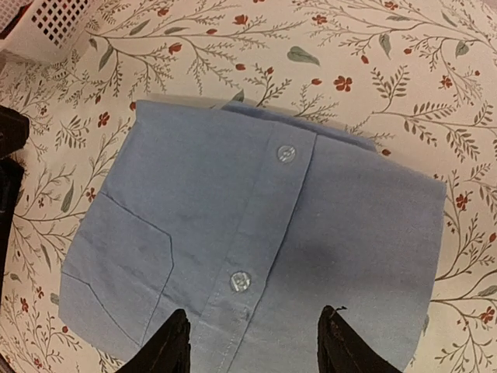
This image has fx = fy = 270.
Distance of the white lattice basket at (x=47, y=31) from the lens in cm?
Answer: Maybe 22.0 centimetres.
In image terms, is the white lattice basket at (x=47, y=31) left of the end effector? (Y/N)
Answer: Y
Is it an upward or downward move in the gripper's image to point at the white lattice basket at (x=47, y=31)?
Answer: Go up.
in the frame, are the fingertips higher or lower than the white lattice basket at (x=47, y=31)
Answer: The fingertips are lower in the frame.
